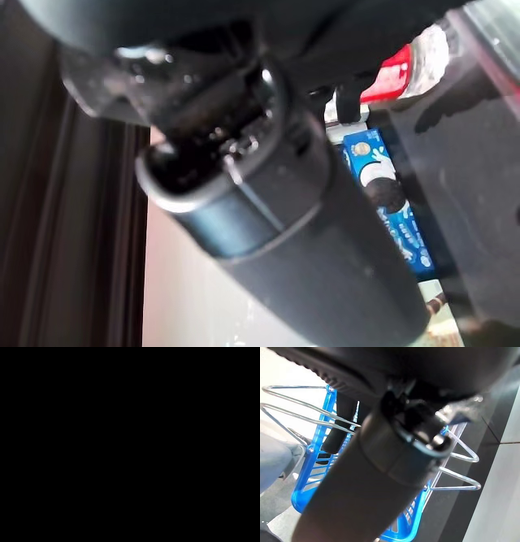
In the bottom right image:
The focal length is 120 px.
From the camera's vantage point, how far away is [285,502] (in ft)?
1.322

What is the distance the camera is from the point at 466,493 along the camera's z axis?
54.9 centimetres

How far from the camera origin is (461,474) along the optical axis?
1.763 ft

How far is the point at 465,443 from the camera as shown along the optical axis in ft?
1.822

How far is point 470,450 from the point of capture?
56.8 cm

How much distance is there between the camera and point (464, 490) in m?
0.542

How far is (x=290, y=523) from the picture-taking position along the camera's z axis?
402mm

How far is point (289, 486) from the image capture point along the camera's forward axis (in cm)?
40.7

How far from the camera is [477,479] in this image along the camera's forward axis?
583mm
